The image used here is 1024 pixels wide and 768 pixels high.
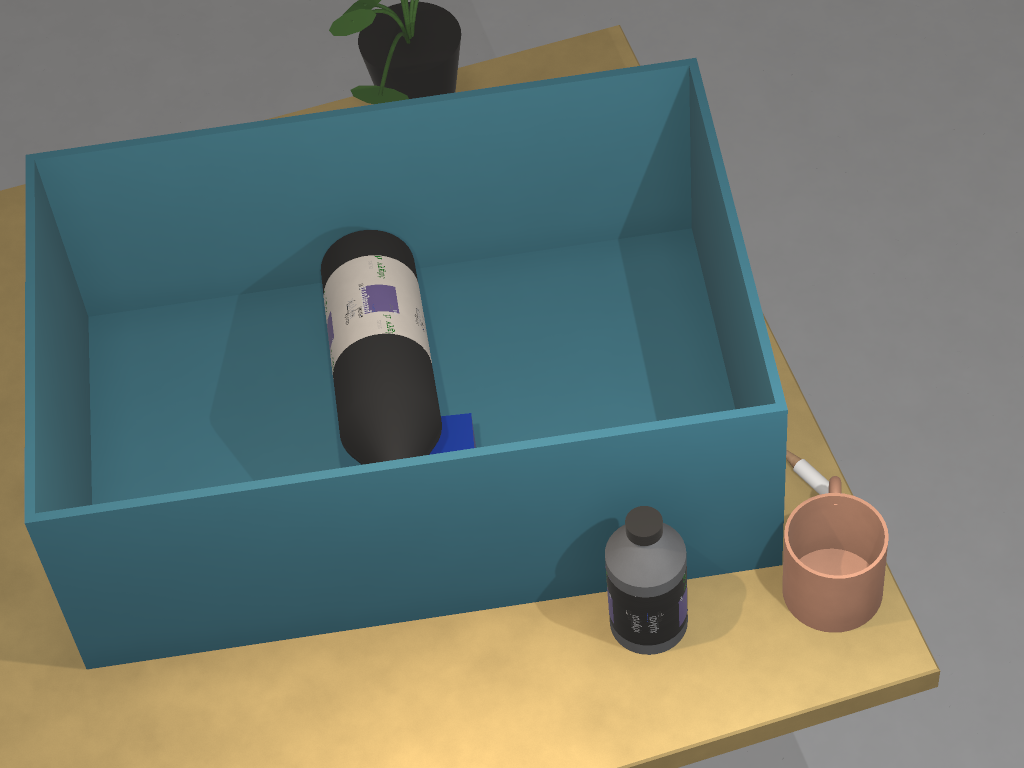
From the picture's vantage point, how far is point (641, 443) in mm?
1799

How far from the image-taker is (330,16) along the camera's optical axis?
3.558 meters

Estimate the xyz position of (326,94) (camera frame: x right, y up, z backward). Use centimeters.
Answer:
(-28.0, 43.6, -345.3)

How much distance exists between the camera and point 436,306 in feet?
7.103

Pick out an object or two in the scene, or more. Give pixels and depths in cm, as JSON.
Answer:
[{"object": "bottle", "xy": [647, 583], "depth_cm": 183.5}]

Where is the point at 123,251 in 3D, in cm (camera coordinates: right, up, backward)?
(-36.0, 12.3, -212.4)

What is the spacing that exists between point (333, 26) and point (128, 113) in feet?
4.356

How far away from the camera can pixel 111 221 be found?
2.091 meters

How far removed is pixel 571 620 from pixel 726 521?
6.31 inches

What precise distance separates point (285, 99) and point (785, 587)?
68.52 inches

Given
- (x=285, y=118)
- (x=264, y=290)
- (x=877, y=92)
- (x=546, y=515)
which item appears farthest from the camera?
(x=877, y=92)

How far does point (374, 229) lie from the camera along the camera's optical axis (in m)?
2.145

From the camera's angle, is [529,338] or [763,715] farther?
[529,338]

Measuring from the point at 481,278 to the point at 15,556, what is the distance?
50.6 cm

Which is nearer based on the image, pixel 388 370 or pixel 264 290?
pixel 388 370

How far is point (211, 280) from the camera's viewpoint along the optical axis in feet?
7.123

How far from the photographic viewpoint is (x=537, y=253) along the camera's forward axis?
7.207ft

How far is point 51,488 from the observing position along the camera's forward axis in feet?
6.124
